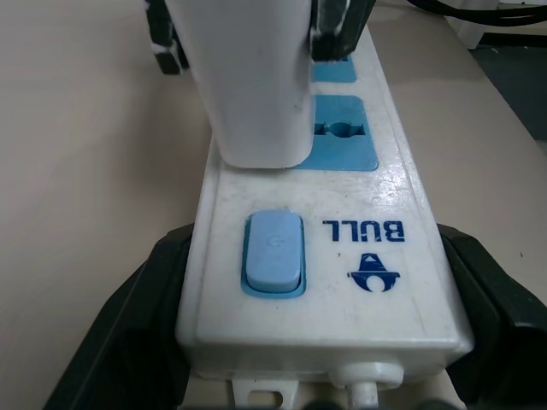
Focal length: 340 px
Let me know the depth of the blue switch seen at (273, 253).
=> 6.9 centimeters
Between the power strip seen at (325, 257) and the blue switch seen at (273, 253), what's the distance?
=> 1.2 centimeters
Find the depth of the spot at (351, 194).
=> 8.3 centimeters
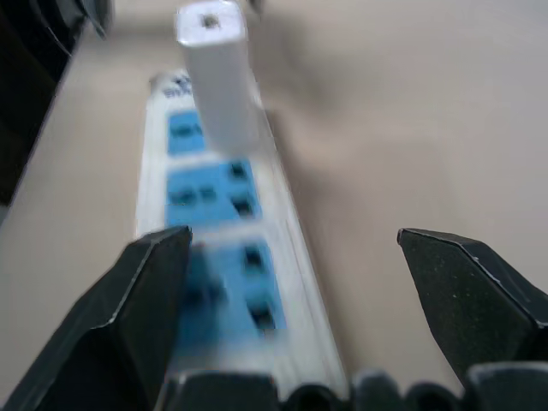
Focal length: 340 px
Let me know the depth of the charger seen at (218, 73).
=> 11.8 centimeters
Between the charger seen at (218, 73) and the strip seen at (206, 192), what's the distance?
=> 4.2 centimeters
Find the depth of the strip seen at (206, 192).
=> 11.5 centimeters
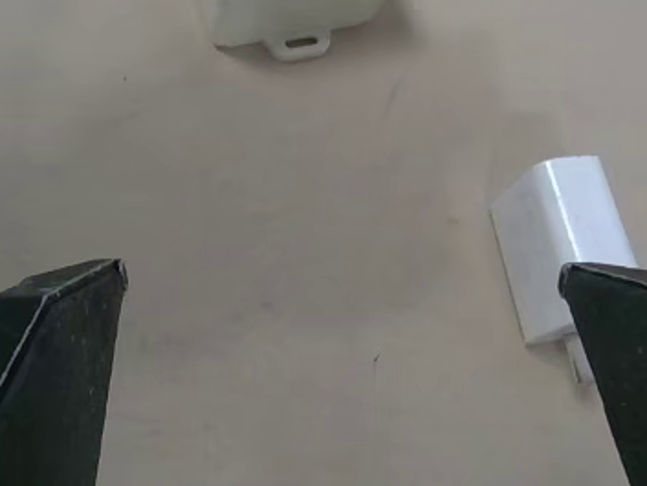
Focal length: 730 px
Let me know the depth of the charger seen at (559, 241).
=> 20.7 centimeters
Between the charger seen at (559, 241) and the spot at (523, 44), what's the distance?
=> 9.4 centimeters
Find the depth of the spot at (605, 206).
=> 21.0 centimeters
